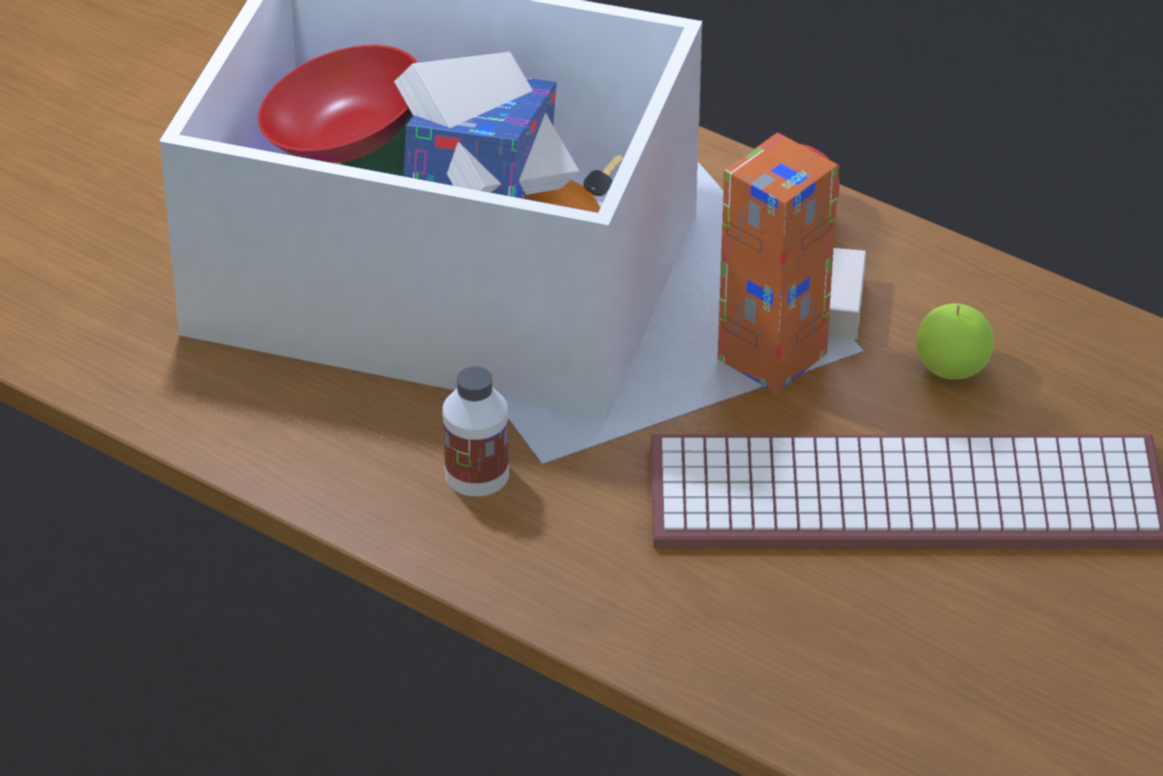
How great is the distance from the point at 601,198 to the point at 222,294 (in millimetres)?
395

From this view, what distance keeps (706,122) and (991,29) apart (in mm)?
459

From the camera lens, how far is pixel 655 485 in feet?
9.842

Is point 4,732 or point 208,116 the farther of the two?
point 4,732

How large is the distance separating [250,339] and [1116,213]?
1810 mm

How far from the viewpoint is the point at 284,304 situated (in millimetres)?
3102

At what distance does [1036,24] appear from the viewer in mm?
4954

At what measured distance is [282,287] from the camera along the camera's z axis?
3.090 meters

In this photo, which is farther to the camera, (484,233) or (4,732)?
(4,732)

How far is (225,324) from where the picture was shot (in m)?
3.140

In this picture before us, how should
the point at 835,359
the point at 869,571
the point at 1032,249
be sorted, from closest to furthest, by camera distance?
the point at 869,571
the point at 835,359
the point at 1032,249

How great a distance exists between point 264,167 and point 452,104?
7.02 inches

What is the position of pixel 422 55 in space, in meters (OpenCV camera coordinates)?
(-0.146, -0.306, 3.251)

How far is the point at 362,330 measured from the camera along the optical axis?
10.154 feet

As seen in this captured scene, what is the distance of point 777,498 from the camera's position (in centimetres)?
298.8

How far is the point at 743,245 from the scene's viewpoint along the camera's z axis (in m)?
3.032

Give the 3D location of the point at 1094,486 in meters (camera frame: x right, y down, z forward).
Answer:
(0.436, 0.084, 2.995)
